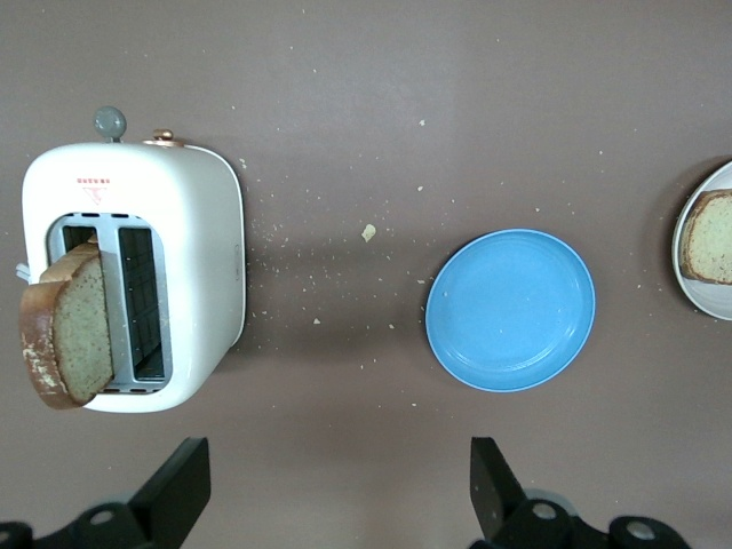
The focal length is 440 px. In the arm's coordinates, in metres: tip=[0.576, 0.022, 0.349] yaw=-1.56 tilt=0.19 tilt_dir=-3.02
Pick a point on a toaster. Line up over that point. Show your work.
Toaster: pixel (137, 275)
Spot straight below the gripper: (353, 248)
Offset right in the image ≈ -0.180 m
Offset up in the image ≈ 0.011 m, after correcting for the viewing angle (in raw pixels, the point is below the landing spot)
Image right, in the arm's axes = (cos(yaw), sin(yaw)) = (cos(-1.56), sin(-1.56)) = (0.011, -1.000)
Image up, in the arm's axes = (-sin(yaw), cos(yaw)) = (1.000, 0.011)
Move = offset right × image right + offset up × image up = -0.180 × (0.011, -1.000) + 0.011 × (1.000, 0.011) = (0.009, 0.180) m
Target = tip + move = (0.576, 0.022) + (0.009, 0.180) = (0.585, 0.202) m
Length of the move = √(0.009² + 0.180²) = 0.180 m
Lined up to begin with (within 0.02 m)? 0.180 ≥ 0.02, so no
